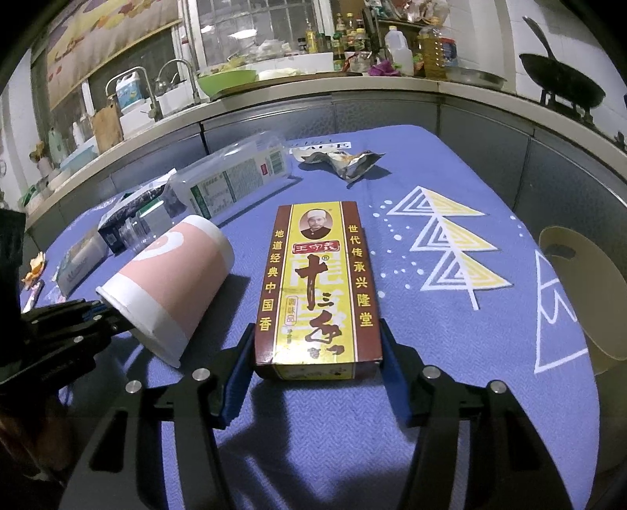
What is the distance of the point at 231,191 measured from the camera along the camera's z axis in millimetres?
216

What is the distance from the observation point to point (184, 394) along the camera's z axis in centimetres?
6.2

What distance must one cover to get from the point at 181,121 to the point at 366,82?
53.0 cm

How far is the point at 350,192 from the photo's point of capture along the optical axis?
0.229m

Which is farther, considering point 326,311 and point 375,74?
point 375,74

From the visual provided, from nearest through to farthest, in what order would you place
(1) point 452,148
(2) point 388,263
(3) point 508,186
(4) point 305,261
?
1. (4) point 305,261
2. (2) point 388,263
3. (3) point 508,186
4. (1) point 452,148

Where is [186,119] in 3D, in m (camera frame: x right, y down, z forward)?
(-0.360, -0.412, 0.502)

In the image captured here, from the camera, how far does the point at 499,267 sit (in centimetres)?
13.5

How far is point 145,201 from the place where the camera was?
22.7cm

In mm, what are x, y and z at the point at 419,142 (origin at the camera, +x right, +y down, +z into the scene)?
(158, -191, 307)

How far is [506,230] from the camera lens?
0.154 metres

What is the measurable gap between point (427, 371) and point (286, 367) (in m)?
0.057

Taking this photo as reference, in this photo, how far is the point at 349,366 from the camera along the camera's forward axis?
9.4cm

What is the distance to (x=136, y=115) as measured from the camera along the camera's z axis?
0.761 metres

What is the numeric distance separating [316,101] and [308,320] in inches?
26.03

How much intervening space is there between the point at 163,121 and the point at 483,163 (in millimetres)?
923

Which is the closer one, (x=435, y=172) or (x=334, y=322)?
(x=334, y=322)

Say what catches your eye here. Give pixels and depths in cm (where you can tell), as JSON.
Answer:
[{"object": "beige disc", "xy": [580, 294]}, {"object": "crumpled foil wrapper", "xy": [345, 161], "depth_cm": 23.8}]
